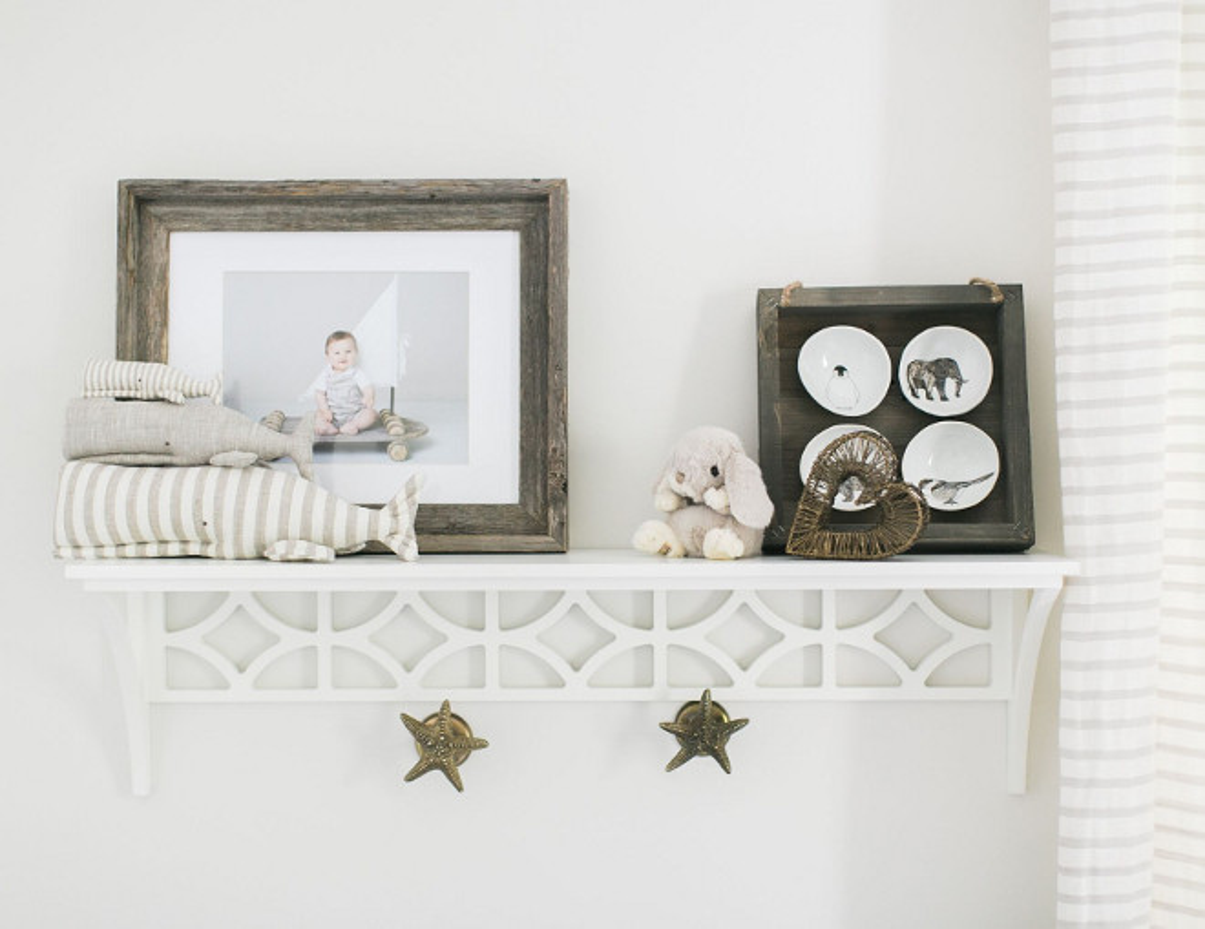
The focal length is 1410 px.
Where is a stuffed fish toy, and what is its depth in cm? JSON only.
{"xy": [220, 517], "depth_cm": 144.7}
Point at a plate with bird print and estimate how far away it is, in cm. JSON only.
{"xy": [952, 464], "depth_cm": 154.1}
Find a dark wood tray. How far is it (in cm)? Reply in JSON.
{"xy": [897, 409], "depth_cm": 156.1}
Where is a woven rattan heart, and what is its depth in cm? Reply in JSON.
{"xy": [875, 490], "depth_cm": 143.4}
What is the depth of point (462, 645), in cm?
159.2
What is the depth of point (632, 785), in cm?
161.1
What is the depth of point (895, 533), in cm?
143.9
